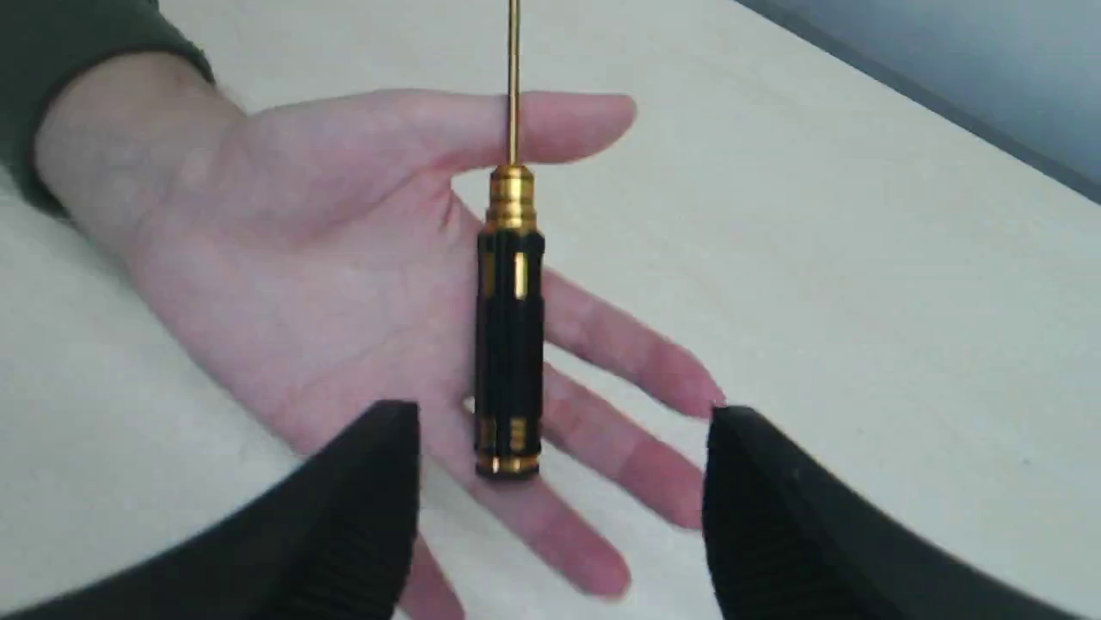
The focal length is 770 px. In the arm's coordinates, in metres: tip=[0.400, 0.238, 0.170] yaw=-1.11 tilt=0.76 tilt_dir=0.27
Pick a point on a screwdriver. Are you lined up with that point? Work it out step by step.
Screwdriver: at (509, 344)
Going straight down, the gripper lands at: (501, 508)
Gap right in the image ≈ -0.003 m
Gap up in the image ≈ 0.037 m
Image right, in the arm's axes = (cos(yaw), sin(yaw)) = (cos(-1.11), sin(-1.11)) = (0.445, -0.896)
Image up, in the arm's axes = (-sin(yaw), cos(yaw)) = (0.896, 0.445)
Move = gap right × image right + gap up × image up = -0.003 × (0.445, -0.896) + 0.037 × (0.896, 0.445) = (0.032, 0.019) m
New position = tip + move = (0.400, 0.238) + (0.032, 0.019) = (0.432, 0.257) m
Length of the move = √(0.032² + 0.019²) = 0.037 m
Lined up (within 0.02 m)? 0.037 ≥ 0.02, so no
